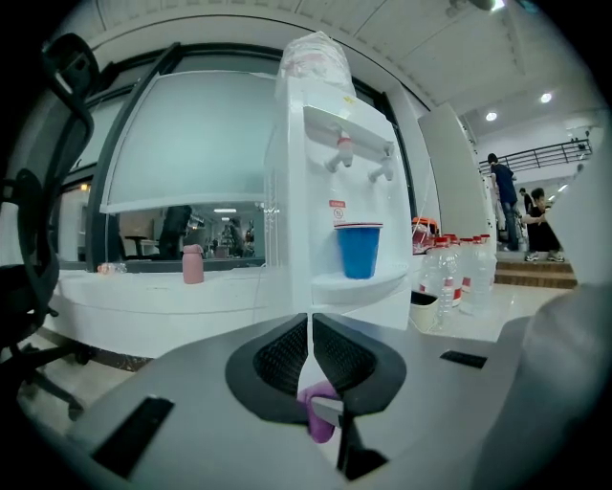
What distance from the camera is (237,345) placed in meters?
0.062

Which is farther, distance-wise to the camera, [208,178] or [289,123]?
[208,178]

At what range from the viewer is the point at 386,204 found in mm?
300

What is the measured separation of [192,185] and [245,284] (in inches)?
26.45

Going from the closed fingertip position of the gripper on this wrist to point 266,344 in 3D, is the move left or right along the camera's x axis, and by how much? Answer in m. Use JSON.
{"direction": "left", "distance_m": 0.029}

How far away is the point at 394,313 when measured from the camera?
0.872 ft

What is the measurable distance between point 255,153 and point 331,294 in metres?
0.951

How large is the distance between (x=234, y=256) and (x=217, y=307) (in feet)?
1.380

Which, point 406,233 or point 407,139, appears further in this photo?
point 407,139

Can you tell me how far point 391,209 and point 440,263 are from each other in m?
0.619

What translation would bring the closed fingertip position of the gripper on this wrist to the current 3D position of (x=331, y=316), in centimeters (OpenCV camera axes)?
(1.0, -0.1, -1.3)

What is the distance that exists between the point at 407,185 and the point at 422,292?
3.970 feet

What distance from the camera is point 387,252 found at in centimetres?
29.2

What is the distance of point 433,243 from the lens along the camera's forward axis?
0.965 metres

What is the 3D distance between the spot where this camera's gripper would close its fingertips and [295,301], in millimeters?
78

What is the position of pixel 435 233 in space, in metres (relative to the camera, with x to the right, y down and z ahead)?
(1.135, -0.085, 1.030)

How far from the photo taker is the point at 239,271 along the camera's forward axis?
0.626 m

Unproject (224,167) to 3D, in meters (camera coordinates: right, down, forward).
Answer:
(-0.489, -0.453, 0.727)

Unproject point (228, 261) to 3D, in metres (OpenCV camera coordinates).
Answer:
(-0.404, 0.093, 0.682)

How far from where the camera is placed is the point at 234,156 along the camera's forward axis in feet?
2.456

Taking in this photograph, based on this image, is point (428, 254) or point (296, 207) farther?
point (428, 254)

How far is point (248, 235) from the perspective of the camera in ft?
2.742

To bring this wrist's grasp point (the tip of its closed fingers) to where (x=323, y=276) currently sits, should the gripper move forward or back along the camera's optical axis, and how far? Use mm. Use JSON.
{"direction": "forward", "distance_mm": 111}

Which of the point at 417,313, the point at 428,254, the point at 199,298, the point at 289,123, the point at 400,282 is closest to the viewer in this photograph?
the point at 289,123

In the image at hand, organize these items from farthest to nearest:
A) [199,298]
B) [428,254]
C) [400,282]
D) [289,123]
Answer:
[428,254] → [199,298] → [400,282] → [289,123]

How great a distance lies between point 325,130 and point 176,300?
24.73 inches

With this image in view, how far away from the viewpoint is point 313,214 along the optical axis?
22.3cm
